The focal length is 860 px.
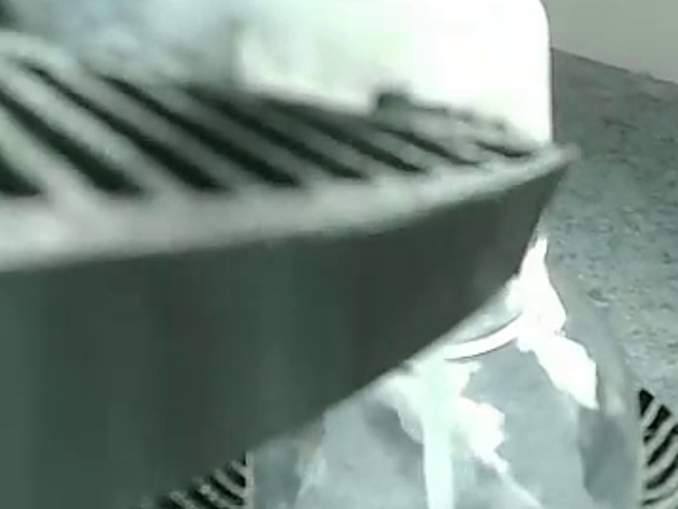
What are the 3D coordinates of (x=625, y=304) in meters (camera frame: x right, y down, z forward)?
(0.104, 0.018, 0.303)

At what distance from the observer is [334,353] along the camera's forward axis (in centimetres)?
4.9

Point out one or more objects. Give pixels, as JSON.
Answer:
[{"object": "clear bottle", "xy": [461, 490]}]

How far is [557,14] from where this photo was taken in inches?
17.74

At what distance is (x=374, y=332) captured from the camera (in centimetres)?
5.1

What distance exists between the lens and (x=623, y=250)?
1.069ft

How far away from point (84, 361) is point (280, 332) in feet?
0.035

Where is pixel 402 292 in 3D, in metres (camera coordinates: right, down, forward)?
(0.004, 0.002, 0.052)

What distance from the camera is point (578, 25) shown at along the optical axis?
1.472 feet

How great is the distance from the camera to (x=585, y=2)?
17.27 inches

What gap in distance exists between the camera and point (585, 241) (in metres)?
0.331

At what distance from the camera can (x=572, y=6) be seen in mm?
444
